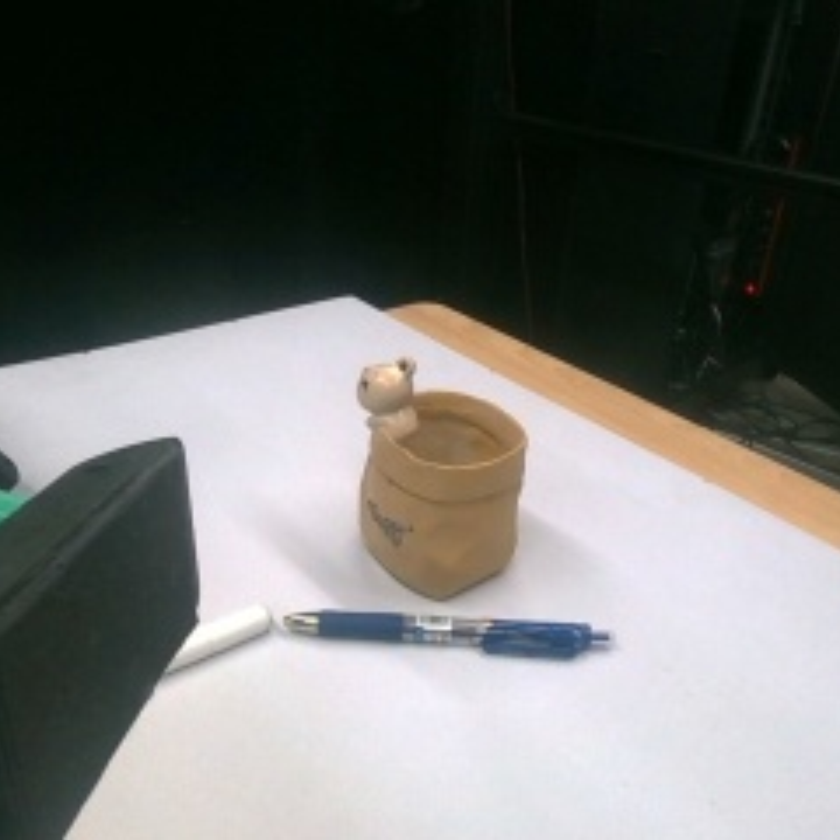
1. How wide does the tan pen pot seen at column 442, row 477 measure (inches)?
3.0in
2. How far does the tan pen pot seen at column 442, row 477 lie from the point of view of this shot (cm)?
33.6cm
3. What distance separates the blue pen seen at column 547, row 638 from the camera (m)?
0.343m
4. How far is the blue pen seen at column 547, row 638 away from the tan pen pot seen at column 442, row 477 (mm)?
87mm
